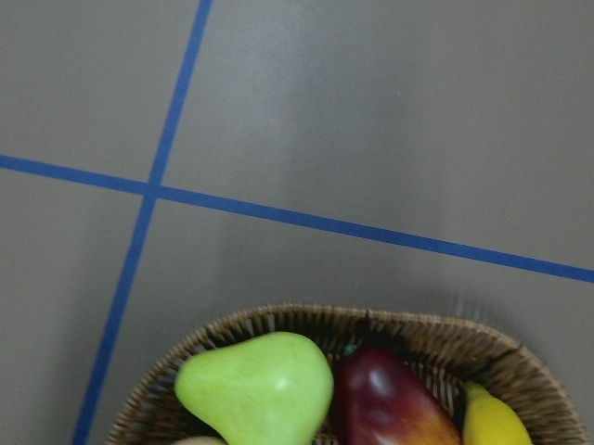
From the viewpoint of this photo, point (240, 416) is 8.3 inches away.
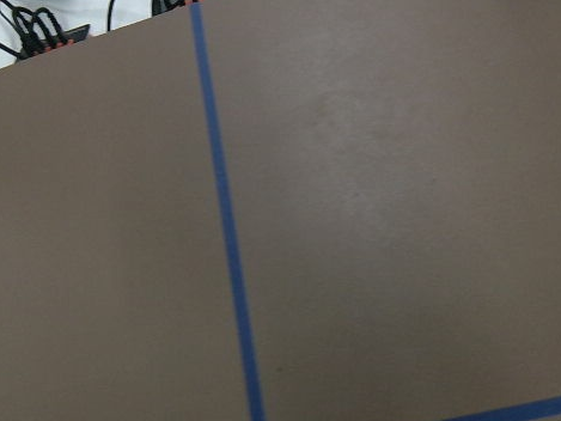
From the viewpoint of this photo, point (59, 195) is 18.3 inches away.
